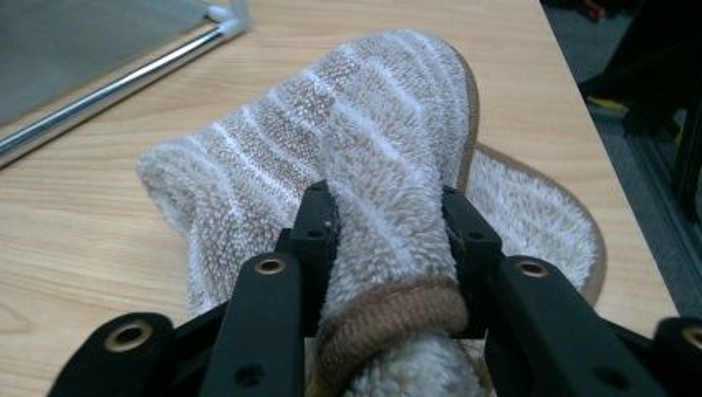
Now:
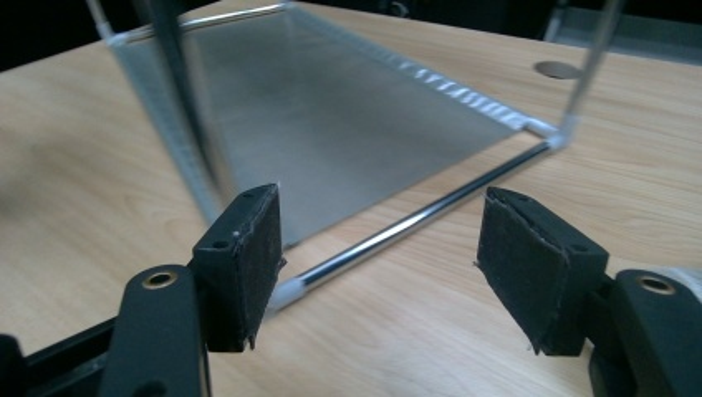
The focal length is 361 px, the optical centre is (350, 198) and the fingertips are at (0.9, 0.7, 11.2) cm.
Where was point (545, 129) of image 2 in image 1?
[222, 15]
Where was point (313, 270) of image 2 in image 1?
out of view
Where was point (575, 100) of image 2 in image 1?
out of view
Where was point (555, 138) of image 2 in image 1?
[229, 21]
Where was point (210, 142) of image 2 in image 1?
out of view
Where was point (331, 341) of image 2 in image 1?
out of view
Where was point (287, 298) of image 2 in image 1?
out of view
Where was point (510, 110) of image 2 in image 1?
[192, 1]
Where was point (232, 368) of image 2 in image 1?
out of view
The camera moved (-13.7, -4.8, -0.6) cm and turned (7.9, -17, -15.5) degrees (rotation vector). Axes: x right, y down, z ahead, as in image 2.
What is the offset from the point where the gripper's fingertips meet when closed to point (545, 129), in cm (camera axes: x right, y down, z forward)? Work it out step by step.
In image 1: (222, 15)
Lens distortion: small
With the camera's turn undone = (222, 15) rotated by (-7.9, 17, 15.5) degrees = (378, 68)
Disparity in x = 378 - 545 = -167 px
Pixels from centre = 378 - 350 = 28 px
Depth = (focal length × move right - pixels from centre × move ahead) / disparity = (361 × (-13.7) - 28 × (-0.6)) / (-167) = (-4945.7 - (-16.8)) / (-167) = -4928.9 / (-167) = 29.5 cm
Right of the camera ≈ 16.1 cm
Down from the camera ≈ -5.7 cm
Offset = (right, down, depth) - fingertips = (16.1, -5.7, 29.5) - (0.9, 0.7, 11.2) = (15.2, -6.4, 18.3) cm
Between the fingers? no
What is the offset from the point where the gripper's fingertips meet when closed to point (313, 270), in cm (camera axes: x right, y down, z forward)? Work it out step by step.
In image 1: out of view, so can't triangulate
Depth by eye ≈ 19.7 cm
Right of the camera = (x - centre x) × depth / focal length = (313 - 350) × 19.7 / 361 = -2.0 cm
Down from the camera = (y - centre y) × depth / focal length = (270 - 198) × 19.7 / 361 = 3.9 cm
Offset = (right, down, depth) - fingertips = (-2.0, 3.9, 19.7) - (0.9, 0.7, 11.2) = (-2.9, 3.2, 8.5) cm
Between the fingers? no
